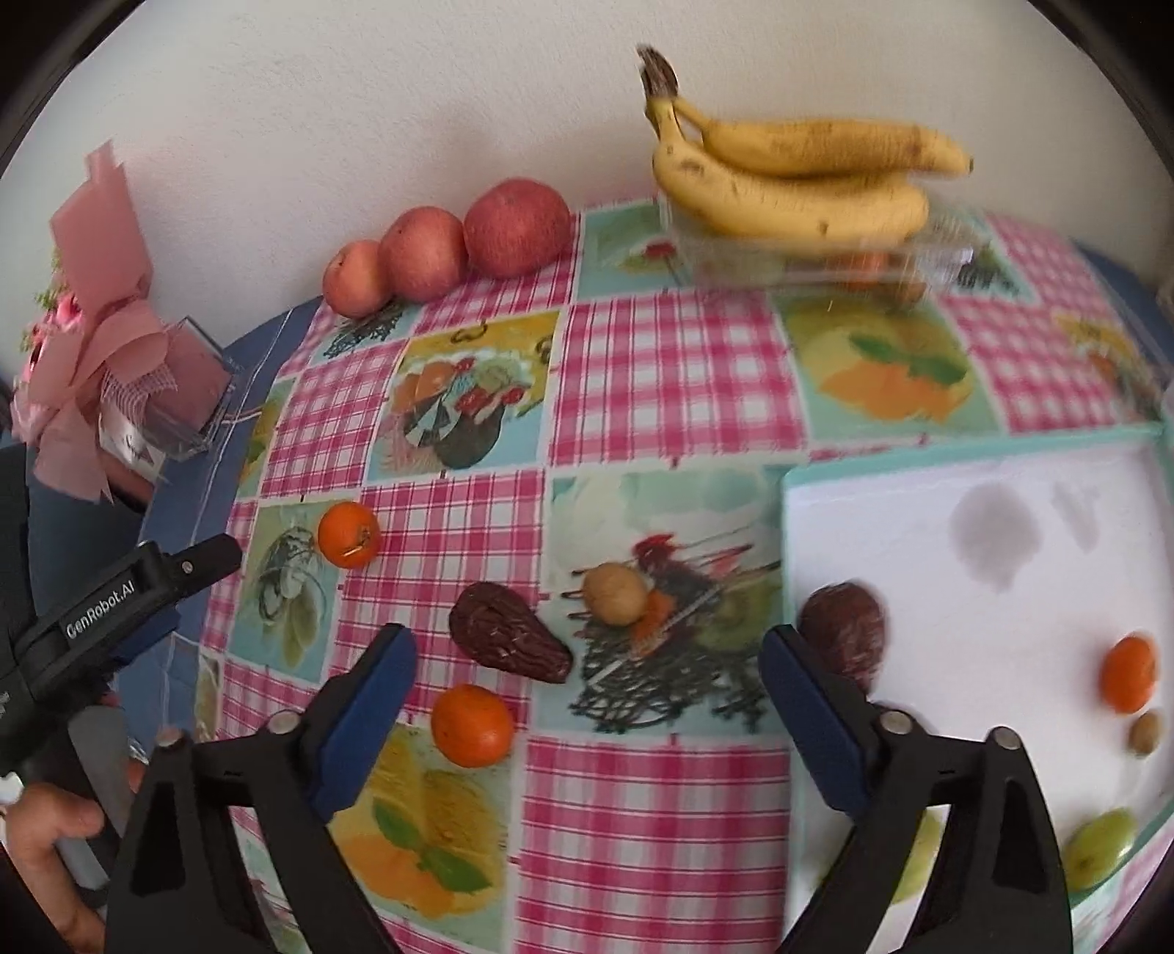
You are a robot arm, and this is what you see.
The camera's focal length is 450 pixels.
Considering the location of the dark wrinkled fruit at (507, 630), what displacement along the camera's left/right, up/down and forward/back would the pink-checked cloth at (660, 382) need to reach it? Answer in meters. 0.067 m to the left / 0.109 m down / 0.051 m back
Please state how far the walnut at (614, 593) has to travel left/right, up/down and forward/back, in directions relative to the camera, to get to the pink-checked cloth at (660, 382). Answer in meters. 0.027 m to the right / 0.094 m up / 0.052 m forward
